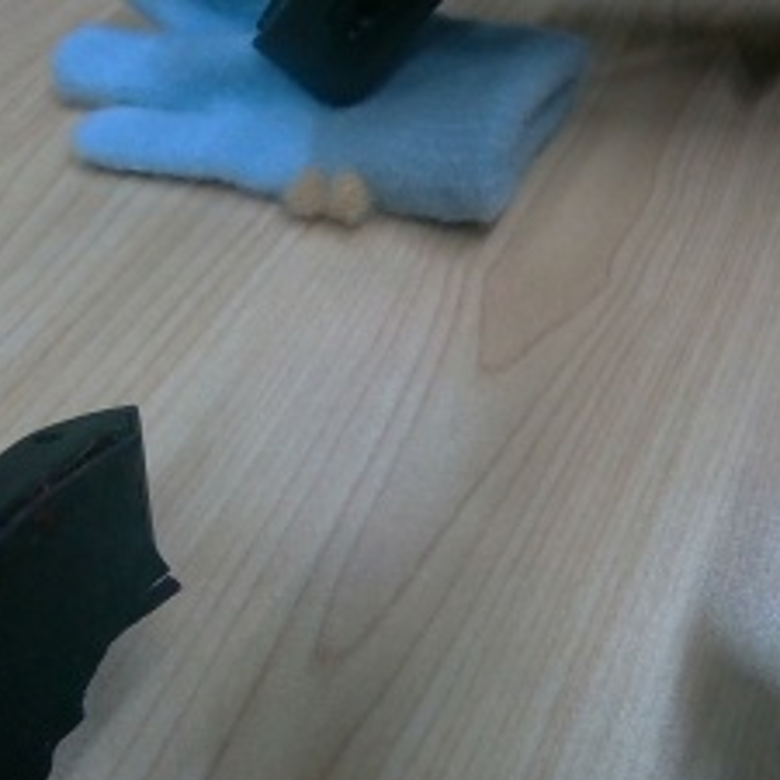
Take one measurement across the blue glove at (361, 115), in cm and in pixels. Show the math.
Real size ≈ 12.4 cm
Edge pixels: (58, 87), (552, 134)
Size in pixels = sqrt((552 - 58)^2 + (134 - 87)^2) = 496 px
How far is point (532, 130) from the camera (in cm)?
16.6
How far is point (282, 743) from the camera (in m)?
0.103
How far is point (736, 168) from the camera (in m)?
0.170
